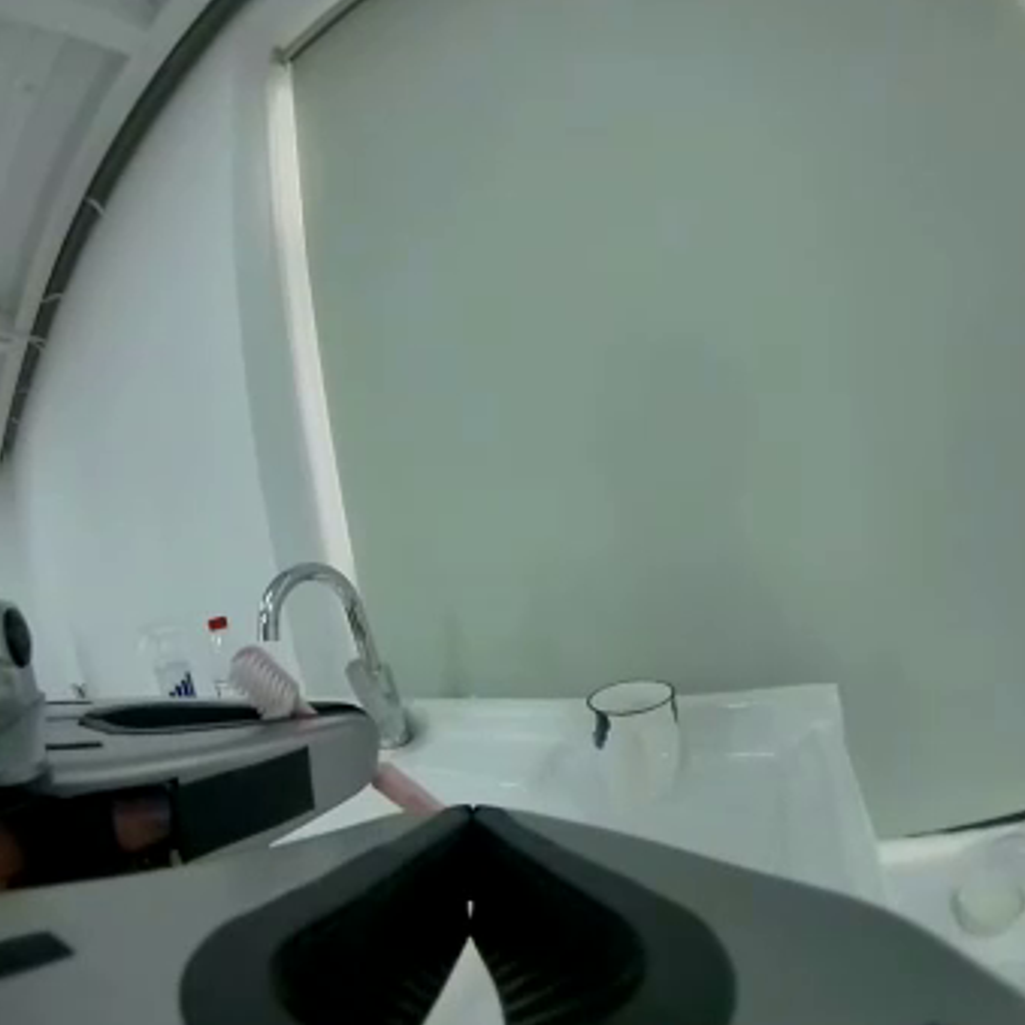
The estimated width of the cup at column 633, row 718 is 70 mm.
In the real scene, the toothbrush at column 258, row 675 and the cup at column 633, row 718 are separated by 298 mm, point to point.
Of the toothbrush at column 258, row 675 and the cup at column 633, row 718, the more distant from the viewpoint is the cup.
